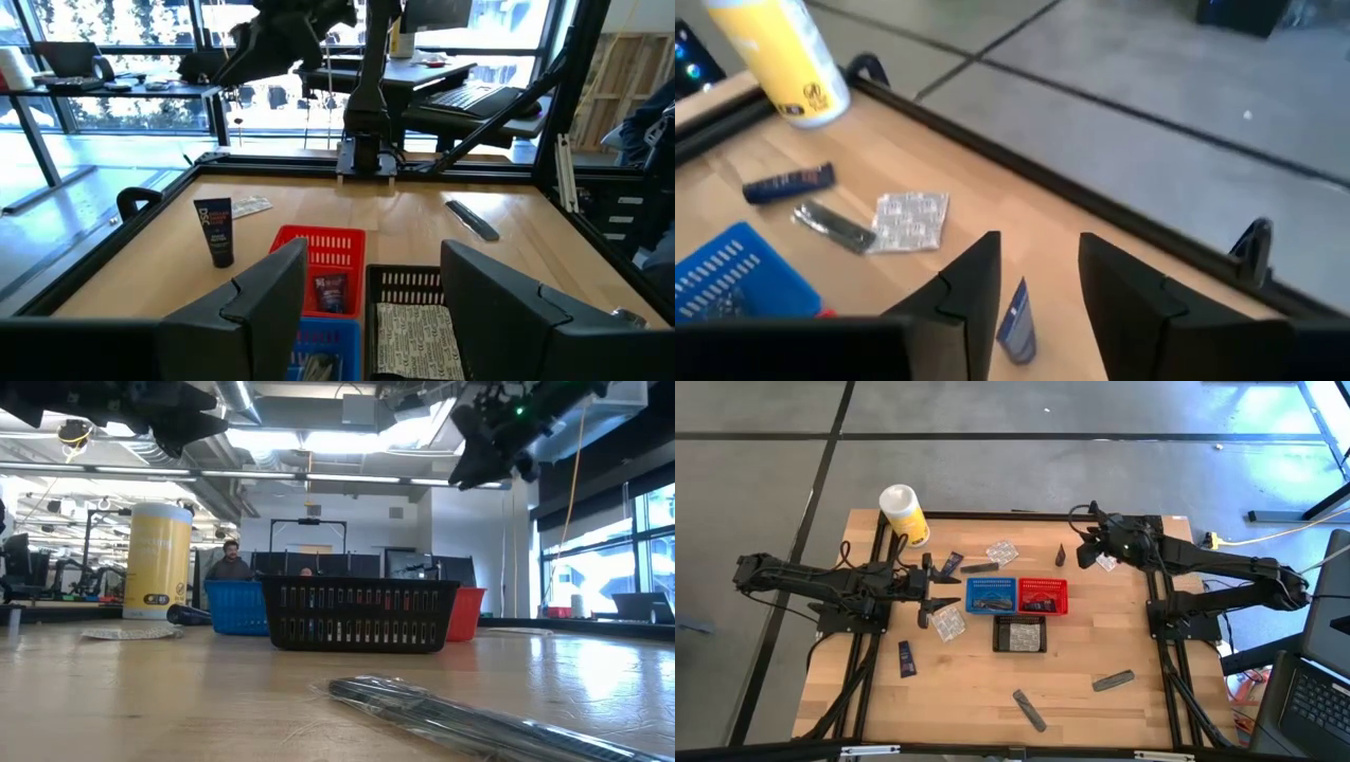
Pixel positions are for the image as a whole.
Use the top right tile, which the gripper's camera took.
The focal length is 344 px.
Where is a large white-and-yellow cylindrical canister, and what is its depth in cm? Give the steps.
Location: (773, 55)
Endpoints: (750, 72), (815, 24)
Apparent span = sqrt((815 - 750)^2 + (72 - 24)^2) = 81 px
True span ≈ 10.9 cm
Depth = focal length * true span / apparent span = 344 * 10.9 / 81 = 46.3 cm
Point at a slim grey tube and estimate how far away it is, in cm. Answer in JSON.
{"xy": [834, 224], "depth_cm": 40.9}
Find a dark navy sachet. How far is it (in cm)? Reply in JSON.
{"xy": [787, 182], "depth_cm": 43.7}
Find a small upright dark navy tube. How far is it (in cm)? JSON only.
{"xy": [1016, 320], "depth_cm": 23.8}
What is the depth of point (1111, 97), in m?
1.898
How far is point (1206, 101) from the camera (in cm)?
182.0
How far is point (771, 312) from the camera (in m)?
0.342
